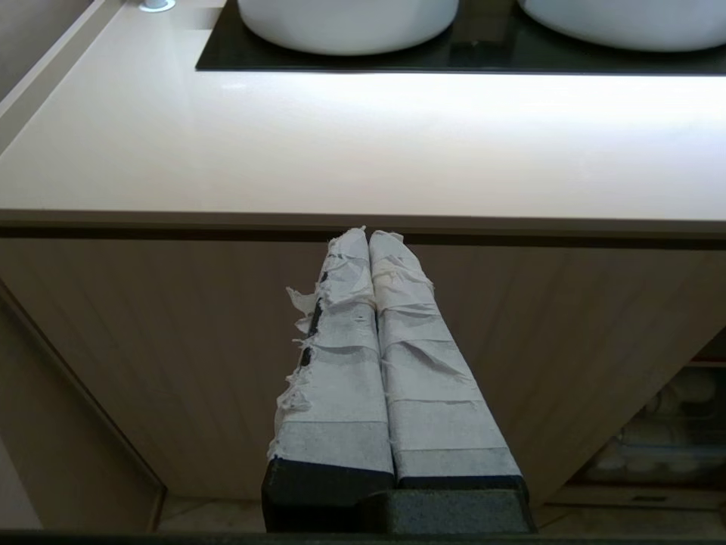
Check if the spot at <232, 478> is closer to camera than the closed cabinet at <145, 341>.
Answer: No.
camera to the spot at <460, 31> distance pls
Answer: 74cm.
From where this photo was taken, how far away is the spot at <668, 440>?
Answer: 101cm.
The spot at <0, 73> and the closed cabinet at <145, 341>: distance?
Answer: 38cm.
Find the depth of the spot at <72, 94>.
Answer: 59cm.
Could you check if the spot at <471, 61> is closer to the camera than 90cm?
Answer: Yes.
